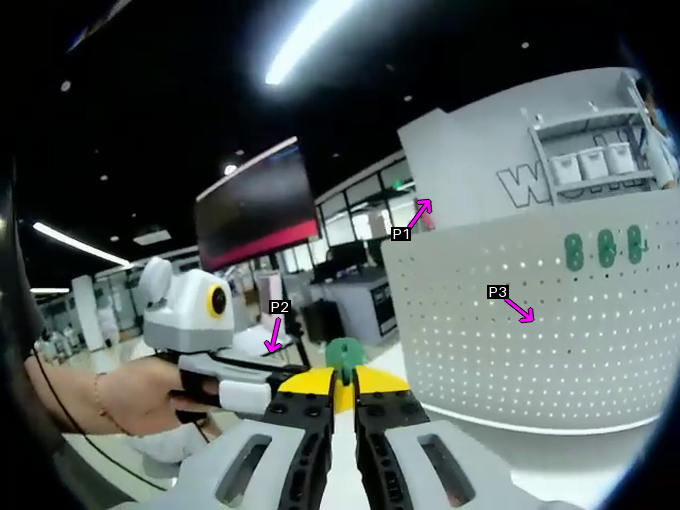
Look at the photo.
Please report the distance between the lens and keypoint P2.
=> 2.3 feet, roughly.
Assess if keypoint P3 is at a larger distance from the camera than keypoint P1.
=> nope
